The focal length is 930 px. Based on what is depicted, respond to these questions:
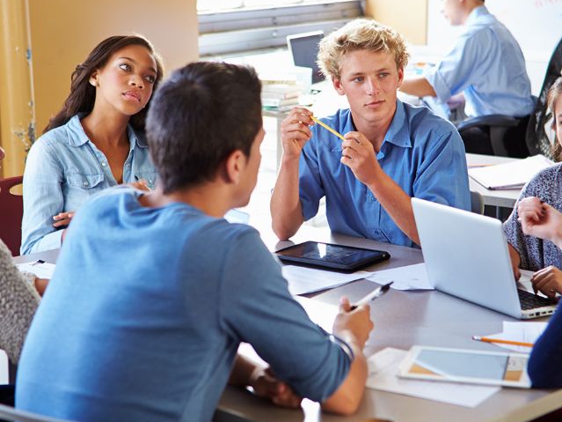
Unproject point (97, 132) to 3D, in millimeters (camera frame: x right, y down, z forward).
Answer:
(-562, -240, 2889)

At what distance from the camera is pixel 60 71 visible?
3860 millimetres

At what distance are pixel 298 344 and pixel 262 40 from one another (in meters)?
4.92

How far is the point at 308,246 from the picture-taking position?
2.52m

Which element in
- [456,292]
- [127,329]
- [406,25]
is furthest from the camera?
[406,25]

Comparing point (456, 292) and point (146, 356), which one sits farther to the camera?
point (456, 292)

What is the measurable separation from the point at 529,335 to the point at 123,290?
862 mm

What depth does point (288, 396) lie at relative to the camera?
60.6 inches

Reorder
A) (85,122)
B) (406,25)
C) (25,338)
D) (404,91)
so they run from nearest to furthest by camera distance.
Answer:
1. (25,338)
2. (85,122)
3. (404,91)
4. (406,25)

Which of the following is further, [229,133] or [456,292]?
[456,292]

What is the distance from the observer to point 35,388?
146 cm

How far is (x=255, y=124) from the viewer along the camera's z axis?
1.49 metres

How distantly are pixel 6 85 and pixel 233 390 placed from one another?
2.38 metres

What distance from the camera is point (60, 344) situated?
4.67 feet

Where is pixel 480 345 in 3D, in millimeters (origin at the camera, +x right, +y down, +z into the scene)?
(388, 262, 1803)

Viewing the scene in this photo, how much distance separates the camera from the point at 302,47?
17.3 feet

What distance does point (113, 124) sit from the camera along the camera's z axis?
290 cm

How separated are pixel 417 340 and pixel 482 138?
10.6 feet

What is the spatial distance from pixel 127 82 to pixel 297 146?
0.61 m

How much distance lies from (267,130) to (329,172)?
4117 millimetres

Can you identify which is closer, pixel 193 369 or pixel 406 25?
pixel 193 369

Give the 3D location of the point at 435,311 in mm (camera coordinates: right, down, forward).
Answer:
(334, 216, 2004)

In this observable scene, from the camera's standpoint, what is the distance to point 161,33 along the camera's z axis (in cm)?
431
